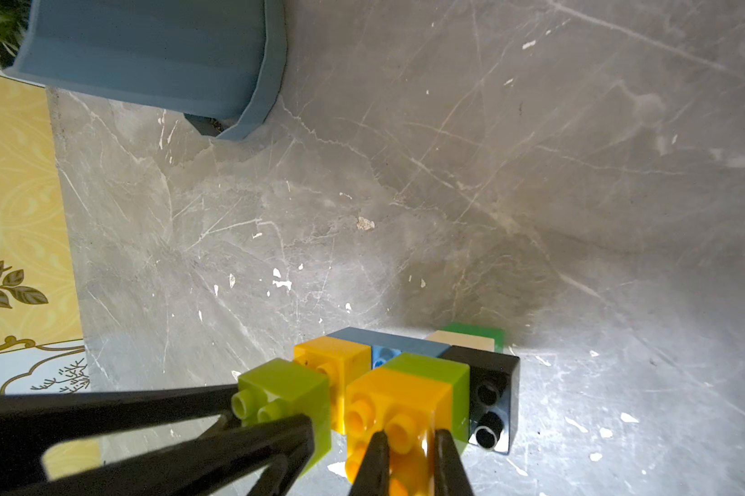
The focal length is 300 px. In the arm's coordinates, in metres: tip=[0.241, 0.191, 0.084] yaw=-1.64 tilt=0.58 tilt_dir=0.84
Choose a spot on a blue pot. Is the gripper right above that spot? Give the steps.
Blue pot: at (192, 57)
Where the gripper would land: (409, 446)
Error right in the image ≈ -0.178 m
Error up in the image ≈ 0.165 m
Image right, in the arm's axes = (cos(yaw), sin(yaw)) = (cos(-1.64), sin(-1.64)) = (-0.069, -0.998)
Image up, in the arm's axes = (-sin(yaw), cos(yaw)) = (0.998, -0.069)
Move = error right × image right + error up × image up = -0.178 × (-0.069, -0.998) + 0.165 × (0.998, -0.069) = (0.177, 0.166) m
Target = tip + move = (0.241, 0.191) + (0.177, 0.166) = (0.418, 0.357) m
Distance to move = √(0.177² + 0.166²) = 0.243 m
Lined up (within 0.02 m)? 0.243 ≥ 0.02, so no
